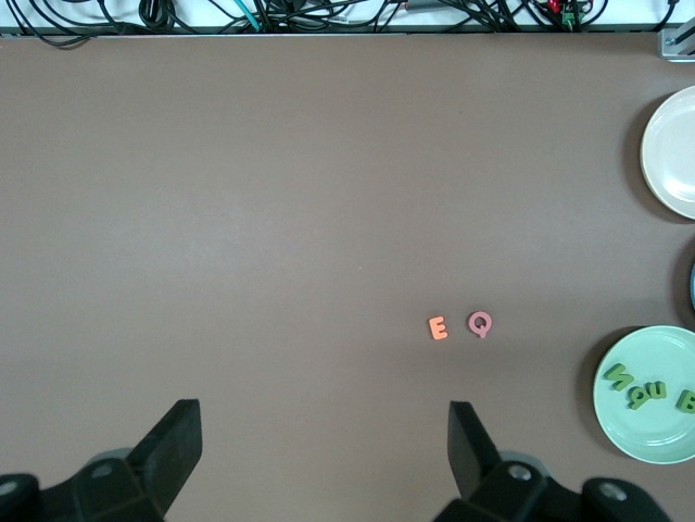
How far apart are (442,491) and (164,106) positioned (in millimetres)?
711

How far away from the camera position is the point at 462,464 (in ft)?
0.43

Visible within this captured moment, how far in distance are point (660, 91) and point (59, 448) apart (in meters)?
1.05

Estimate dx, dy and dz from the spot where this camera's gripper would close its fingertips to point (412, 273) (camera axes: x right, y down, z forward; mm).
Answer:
(101, -51, 463)

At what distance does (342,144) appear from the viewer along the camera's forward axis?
629mm

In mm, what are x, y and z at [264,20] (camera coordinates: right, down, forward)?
(-131, -370, 630)

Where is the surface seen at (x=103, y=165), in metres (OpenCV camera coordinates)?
(-0.371, -0.150, 0.627)

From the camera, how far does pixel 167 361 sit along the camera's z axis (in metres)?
0.62

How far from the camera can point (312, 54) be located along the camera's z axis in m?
0.63

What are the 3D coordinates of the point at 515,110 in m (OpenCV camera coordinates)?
(0.247, -0.234, 0.630)

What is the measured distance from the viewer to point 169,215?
627 mm

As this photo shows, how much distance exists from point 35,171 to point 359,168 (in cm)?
48.7

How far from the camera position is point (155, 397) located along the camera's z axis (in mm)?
625

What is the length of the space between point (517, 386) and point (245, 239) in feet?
1.51

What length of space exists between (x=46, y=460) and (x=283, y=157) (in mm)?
575

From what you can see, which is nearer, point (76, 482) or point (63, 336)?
point (76, 482)

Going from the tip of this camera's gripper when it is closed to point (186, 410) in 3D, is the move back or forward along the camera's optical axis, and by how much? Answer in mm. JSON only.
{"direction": "back", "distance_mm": 26}

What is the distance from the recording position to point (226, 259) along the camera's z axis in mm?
627

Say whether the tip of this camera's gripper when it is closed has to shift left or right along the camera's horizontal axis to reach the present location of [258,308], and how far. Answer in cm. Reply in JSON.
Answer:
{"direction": "left", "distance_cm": 12.6}

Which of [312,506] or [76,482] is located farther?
[312,506]

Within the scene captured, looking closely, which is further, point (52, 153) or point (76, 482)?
point (52, 153)

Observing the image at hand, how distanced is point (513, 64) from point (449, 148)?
0.16 meters

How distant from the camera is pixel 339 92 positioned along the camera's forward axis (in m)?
0.63

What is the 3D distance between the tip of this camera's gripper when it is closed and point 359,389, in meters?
0.48

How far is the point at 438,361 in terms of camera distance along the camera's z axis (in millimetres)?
626
